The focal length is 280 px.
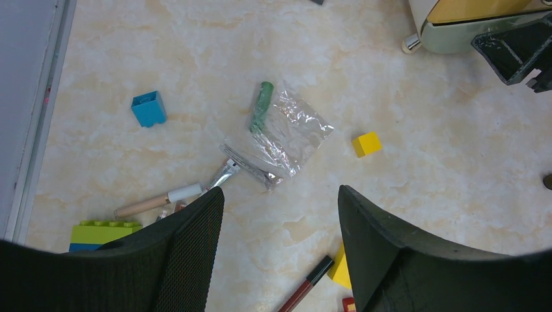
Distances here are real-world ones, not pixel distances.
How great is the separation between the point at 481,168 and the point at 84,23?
1.916 ft

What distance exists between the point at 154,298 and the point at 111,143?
13.58 inches

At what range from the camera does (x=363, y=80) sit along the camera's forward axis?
0.398m

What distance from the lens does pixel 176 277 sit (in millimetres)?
81

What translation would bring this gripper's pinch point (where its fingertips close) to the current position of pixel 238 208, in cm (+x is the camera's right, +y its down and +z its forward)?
(-5.3, 4.7, 20.5)

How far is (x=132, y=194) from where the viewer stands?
34.6cm

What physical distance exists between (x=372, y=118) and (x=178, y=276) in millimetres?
355

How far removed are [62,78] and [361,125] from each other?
1.319ft

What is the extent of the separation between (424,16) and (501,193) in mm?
263

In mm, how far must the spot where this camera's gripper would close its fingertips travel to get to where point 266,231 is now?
217

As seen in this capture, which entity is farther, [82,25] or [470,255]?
[82,25]

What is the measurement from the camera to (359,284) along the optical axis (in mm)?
110

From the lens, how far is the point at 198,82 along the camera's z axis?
37.8 centimetres

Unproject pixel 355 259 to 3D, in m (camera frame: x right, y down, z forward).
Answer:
(0.031, 0.042, 0.115)

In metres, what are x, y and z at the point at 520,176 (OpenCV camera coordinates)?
(0.339, 0.029, 0.393)

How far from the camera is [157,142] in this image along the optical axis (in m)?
0.360

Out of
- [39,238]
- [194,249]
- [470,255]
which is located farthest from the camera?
[39,238]

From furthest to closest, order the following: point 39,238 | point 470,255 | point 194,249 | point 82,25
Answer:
point 82,25 > point 39,238 > point 194,249 > point 470,255

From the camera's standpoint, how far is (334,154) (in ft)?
1.234

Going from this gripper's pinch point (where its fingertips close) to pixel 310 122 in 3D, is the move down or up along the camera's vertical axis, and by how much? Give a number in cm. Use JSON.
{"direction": "up", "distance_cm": 6.5}

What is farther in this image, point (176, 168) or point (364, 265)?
point (176, 168)

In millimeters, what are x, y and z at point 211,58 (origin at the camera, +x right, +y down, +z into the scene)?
(-94, -134, 385)

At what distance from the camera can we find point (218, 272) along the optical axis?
1.114ft

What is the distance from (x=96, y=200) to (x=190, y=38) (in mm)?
245

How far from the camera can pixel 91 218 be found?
338mm

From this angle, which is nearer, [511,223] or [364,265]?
[364,265]

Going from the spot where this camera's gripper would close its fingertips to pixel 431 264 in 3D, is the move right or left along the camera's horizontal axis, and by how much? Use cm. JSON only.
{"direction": "right", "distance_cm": 3.2}
